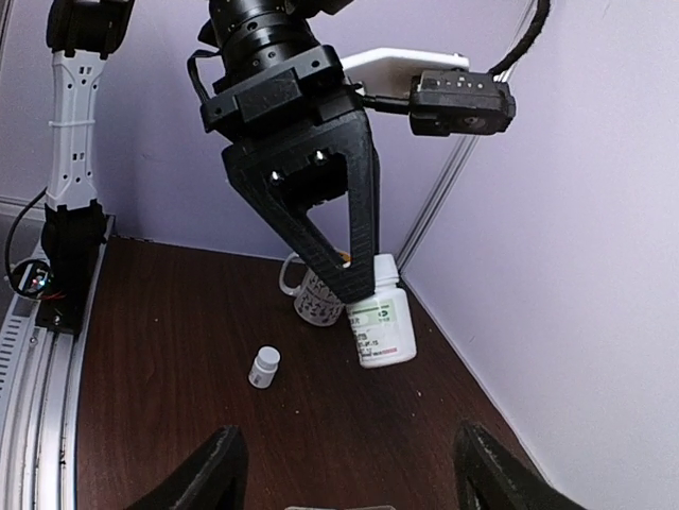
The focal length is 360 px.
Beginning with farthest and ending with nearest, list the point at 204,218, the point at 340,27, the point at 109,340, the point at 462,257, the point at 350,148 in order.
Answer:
the point at 462,257 > the point at 204,218 > the point at 340,27 > the point at 109,340 > the point at 350,148

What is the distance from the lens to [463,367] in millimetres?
711

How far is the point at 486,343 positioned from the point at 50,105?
982mm

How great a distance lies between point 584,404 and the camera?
512 mm

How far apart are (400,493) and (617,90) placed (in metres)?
0.80

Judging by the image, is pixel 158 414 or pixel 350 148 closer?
pixel 350 148

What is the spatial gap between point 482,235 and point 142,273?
702 mm

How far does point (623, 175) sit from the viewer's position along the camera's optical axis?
1.684 feet

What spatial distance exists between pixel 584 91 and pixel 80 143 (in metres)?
0.88

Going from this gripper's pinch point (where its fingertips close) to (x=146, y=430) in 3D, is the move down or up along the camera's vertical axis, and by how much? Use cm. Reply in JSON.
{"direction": "down", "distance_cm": 15.1}

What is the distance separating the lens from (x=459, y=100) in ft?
0.51

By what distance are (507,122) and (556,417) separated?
2.058 ft

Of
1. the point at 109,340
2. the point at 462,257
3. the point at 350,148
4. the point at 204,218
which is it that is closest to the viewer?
the point at 350,148

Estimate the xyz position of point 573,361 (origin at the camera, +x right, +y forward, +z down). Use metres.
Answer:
(0.422, 0.551, 0.202)

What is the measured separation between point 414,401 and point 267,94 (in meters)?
0.56

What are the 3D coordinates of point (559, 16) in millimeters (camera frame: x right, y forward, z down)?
(509, 619, -557)

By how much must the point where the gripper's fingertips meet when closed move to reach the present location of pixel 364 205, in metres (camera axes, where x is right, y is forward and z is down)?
(0.006, 0.052, -0.073)

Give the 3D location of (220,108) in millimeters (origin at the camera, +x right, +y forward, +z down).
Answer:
(-53, 139, -61)

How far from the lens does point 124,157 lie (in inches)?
22.47

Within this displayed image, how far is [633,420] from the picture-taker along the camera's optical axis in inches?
16.72

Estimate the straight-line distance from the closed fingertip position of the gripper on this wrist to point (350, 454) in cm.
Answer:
40.4

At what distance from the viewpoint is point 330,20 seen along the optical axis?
1.849ft

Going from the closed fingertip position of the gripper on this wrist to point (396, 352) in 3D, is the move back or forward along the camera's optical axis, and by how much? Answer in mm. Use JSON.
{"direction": "forward", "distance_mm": 54}

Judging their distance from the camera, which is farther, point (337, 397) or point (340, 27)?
point (340, 27)

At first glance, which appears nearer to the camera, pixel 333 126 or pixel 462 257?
pixel 333 126

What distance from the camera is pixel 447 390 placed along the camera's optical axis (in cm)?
62.7

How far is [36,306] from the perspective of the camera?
1.231 ft
